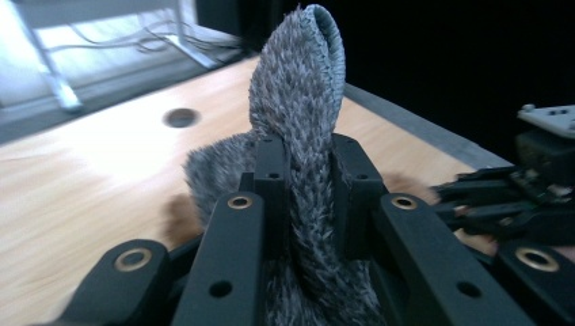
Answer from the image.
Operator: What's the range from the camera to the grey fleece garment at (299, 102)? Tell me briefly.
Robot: Estimated at 4.3 inches.
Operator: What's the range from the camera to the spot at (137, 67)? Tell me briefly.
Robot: Estimated at 68.2 inches.
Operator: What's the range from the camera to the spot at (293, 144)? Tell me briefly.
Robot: Estimated at 4.1 inches.
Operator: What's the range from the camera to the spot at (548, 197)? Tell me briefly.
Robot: Estimated at 8.4 inches.
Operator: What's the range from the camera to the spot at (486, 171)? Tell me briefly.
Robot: Estimated at 10.6 inches.
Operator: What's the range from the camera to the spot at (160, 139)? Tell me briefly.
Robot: Estimated at 15.9 inches.
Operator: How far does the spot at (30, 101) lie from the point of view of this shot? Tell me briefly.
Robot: I'd estimate 55.3 inches.
